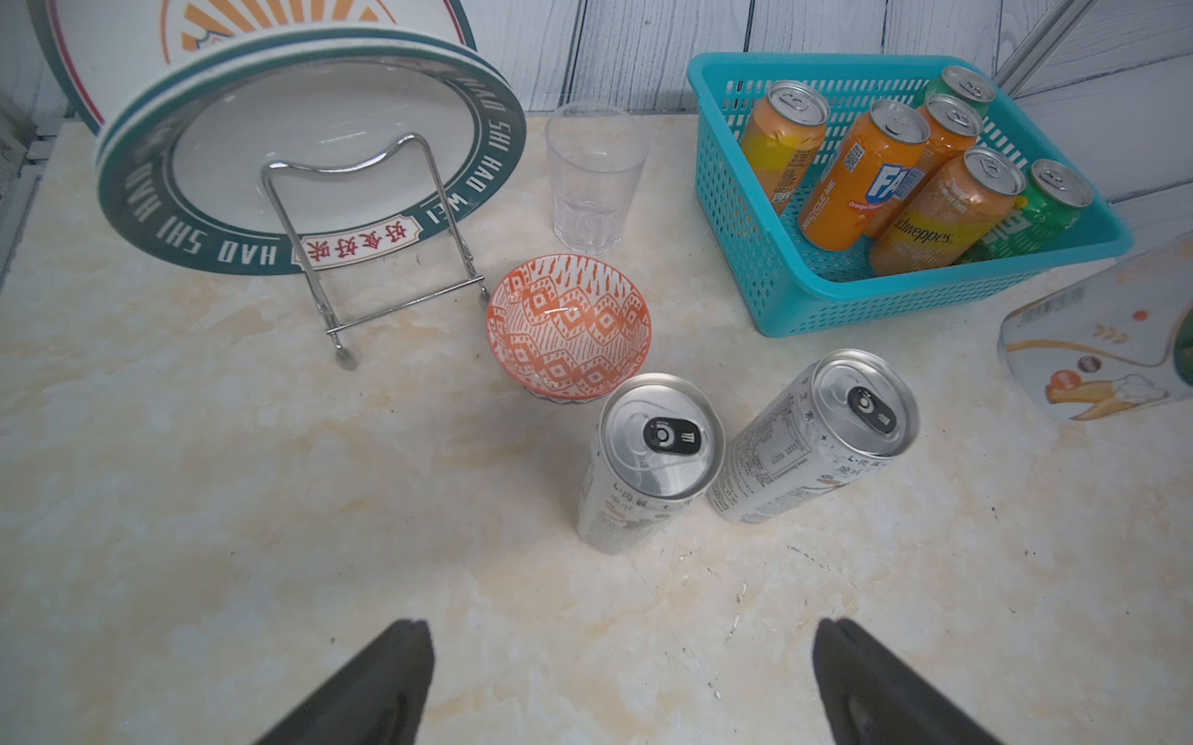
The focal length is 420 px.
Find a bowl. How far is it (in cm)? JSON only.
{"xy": [569, 316], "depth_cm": 33.9}
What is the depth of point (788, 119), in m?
0.328
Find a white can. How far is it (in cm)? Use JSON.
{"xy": [839, 425], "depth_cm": 18.8}
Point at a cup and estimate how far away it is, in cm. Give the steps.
Location: (590, 182)
Edge pixels: (548, 165), (634, 191)
Size in pixels = √((634 - 548)² + (191 - 165)²) = 90 px
Physical size ≈ 6.9 cm
Distance = focal length × physical size / size in pixels = 420 × 6.9 / 90 = 32.2 cm
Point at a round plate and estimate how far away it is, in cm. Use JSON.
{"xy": [312, 97], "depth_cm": 18.3}
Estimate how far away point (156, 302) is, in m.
0.305
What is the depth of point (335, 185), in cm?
23.7
